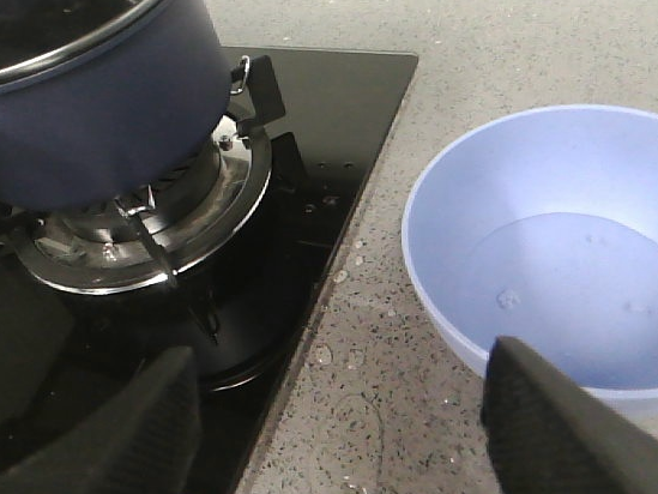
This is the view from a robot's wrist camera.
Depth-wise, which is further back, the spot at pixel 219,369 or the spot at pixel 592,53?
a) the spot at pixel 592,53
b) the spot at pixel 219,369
a
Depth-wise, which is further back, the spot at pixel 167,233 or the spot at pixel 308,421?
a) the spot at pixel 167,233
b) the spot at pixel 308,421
a
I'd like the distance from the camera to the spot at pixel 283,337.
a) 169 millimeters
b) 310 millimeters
b
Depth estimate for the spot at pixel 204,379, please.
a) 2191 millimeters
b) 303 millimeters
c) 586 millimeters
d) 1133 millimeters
b
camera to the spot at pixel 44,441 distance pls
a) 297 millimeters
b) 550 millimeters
a
